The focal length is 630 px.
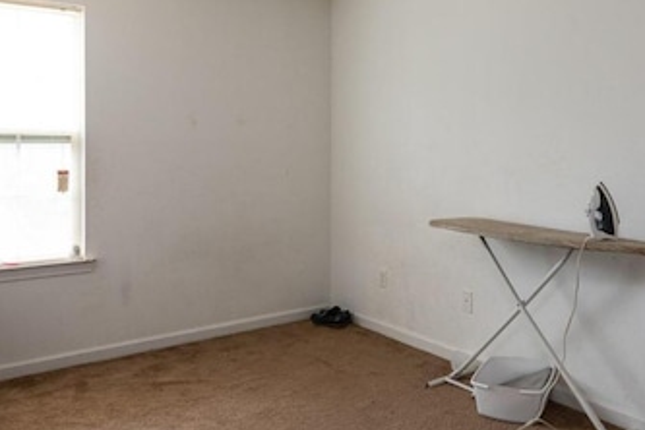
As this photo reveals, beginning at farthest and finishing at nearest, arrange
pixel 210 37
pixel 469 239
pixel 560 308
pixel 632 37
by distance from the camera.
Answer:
pixel 210 37 → pixel 469 239 → pixel 560 308 → pixel 632 37

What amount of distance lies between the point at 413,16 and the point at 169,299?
2.27 meters

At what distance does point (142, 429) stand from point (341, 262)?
1.89m

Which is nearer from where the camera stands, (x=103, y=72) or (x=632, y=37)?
(x=632, y=37)

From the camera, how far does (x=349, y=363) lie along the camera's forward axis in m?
3.64

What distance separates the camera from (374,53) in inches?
160

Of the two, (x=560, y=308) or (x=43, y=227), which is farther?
(x=43, y=227)

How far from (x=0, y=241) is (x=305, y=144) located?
6.04ft

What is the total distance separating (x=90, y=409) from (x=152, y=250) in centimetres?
106

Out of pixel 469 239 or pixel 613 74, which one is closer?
pixel 613 74

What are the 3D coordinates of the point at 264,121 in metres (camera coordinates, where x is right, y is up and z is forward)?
(-0.37, 0.63, 4.29)

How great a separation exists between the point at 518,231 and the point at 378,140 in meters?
1.57

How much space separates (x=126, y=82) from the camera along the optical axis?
3.84 m

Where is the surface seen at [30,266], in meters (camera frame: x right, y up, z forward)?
(-1.50, -0.25, 3.67)

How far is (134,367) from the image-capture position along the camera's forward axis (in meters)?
3.77

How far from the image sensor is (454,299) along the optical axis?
3544 millimetres

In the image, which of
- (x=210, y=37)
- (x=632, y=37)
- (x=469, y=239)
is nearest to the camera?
(x=632, y=37)

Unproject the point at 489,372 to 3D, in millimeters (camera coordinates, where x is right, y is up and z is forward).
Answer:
(807, -757, 2999)

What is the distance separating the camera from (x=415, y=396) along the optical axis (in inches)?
122

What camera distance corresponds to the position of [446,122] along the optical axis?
3511 millimetres

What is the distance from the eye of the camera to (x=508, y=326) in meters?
3.15

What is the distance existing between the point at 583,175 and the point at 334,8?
7.95 feet

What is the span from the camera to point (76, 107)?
379 cm
